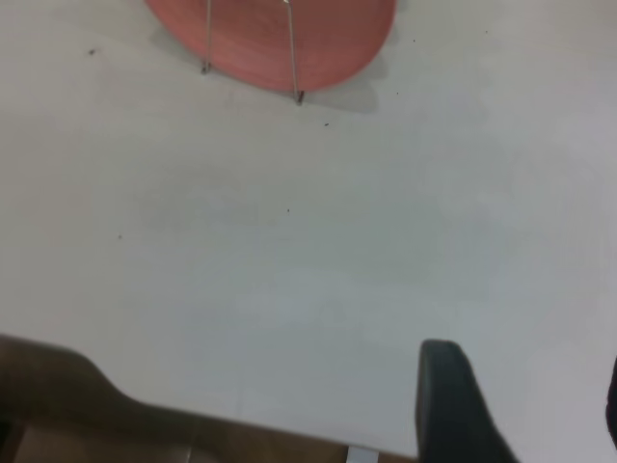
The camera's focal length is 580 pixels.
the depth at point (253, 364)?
404 millimetres.
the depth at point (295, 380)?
402 millimetres.
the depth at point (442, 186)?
470 millimetres.
